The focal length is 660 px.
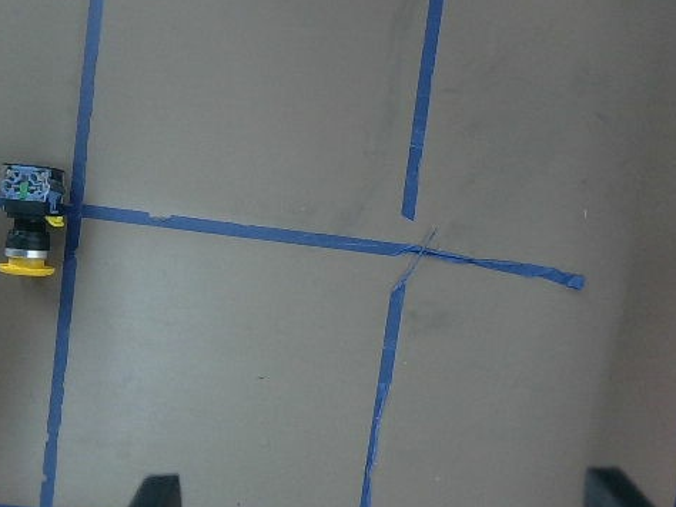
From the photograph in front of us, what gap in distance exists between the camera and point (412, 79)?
47.8 cm

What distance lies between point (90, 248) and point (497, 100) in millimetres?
317

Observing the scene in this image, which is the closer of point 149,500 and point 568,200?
point 149,500

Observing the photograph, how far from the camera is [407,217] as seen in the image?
48.6 cm

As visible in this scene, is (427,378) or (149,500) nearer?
(149,500)

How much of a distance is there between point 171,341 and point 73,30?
238mm

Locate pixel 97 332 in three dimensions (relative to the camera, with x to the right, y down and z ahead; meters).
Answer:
(-0.180, 0.059, 0.493)

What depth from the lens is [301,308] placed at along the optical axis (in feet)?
1.611

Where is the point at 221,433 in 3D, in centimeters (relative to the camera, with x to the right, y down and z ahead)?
(-8.8, 13.6, 49.8)

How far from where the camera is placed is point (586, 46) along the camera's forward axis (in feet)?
1.563

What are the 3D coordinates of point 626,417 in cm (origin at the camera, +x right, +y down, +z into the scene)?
(21.5, 12.3, 49.7)

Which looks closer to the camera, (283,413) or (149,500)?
(149,500)

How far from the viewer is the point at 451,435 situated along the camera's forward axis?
49.8cm

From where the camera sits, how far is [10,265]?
461 millimetres

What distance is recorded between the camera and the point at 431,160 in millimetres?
483

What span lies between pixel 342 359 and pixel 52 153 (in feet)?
0.863

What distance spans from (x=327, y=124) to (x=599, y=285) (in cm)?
23.2

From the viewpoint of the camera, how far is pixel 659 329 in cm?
49.2

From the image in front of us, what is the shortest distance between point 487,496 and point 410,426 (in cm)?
7.9

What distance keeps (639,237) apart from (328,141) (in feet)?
0.780

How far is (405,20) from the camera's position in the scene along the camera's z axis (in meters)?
0.475
